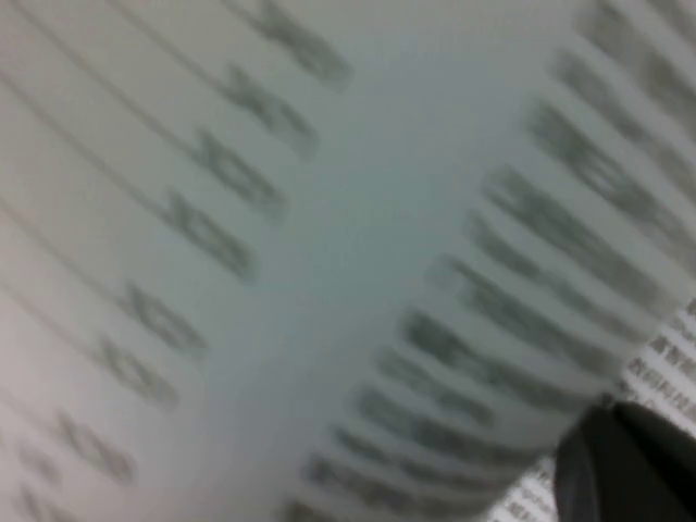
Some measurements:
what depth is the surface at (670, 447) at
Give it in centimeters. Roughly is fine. Estimated at 9 centimeters.
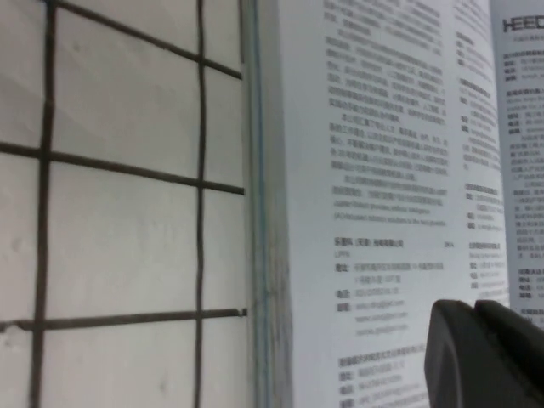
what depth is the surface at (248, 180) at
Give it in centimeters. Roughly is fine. Estimated at 19 centimeters.
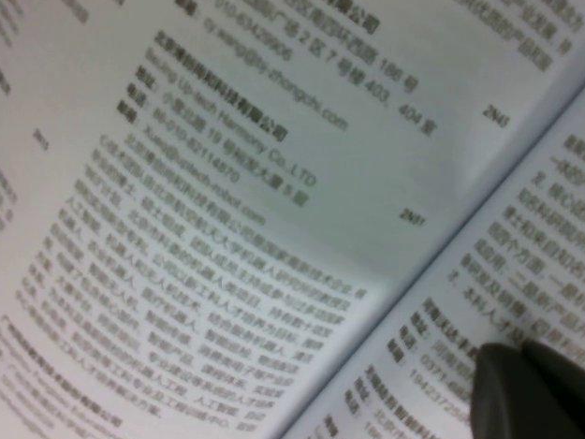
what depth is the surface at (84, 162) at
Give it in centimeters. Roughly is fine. Estimated at 13 centimeters.
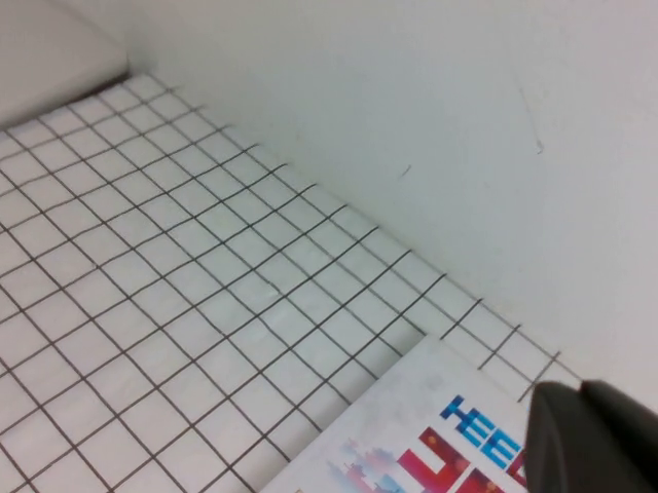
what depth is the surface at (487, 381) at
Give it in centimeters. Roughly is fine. Estimated at 61 centimeters.
